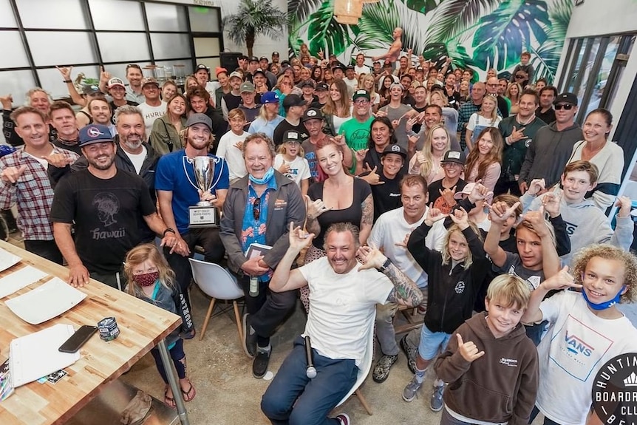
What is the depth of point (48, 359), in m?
1.53
